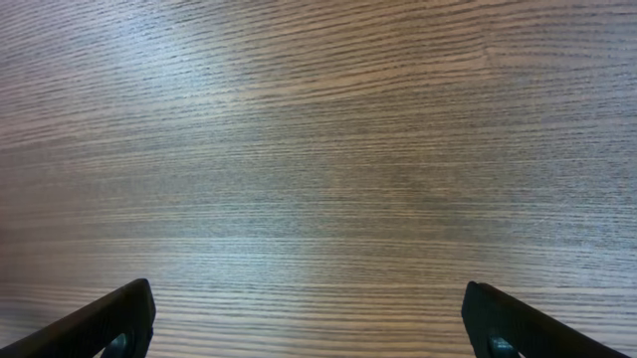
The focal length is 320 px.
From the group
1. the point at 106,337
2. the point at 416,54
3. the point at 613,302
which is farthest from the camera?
the point at 613,302

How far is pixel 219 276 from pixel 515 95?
0.700 feet

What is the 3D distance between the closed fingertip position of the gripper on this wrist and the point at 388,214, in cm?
10.3

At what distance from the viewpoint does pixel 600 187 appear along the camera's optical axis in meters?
0.158

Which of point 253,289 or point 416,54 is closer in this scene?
point 416,54

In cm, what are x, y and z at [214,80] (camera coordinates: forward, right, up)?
(18.2, -5.7, 5.5)

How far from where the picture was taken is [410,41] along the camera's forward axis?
6.08 inches

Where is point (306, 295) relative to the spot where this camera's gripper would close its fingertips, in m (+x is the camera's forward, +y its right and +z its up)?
(0.126, -0.006, -0.046)

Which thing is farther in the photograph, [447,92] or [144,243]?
[144,243]

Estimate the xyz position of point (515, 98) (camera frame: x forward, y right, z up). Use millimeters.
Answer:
(153, 95, 38)

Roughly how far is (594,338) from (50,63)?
0.369 meters

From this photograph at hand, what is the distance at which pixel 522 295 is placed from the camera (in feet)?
0.612

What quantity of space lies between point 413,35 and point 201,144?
0.134 meters

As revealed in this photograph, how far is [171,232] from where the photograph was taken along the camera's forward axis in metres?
0.227

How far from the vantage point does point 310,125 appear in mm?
179

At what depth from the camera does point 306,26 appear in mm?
162

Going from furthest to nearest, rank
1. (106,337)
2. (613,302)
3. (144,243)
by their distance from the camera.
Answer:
1. (144,243)
2. (613,302)
3. (106,337)

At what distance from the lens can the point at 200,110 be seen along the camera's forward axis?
0.625 feet

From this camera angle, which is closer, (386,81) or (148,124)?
(386,81)

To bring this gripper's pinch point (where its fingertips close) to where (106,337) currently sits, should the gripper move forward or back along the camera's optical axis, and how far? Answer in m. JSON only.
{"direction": "back", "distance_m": 0.023}

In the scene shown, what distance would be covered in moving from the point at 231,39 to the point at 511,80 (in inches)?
5.58

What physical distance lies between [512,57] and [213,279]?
227 millimetres

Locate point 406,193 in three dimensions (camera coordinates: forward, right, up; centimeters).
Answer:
(18.1, 5.1, -0.9)

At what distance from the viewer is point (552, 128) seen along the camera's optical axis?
0.154m

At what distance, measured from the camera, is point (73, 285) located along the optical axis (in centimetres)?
27.1

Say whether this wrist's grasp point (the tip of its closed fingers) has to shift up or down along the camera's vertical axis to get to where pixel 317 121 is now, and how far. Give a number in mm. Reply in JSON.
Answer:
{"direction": "up", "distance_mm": 66}

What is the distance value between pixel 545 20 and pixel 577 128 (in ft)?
0.173
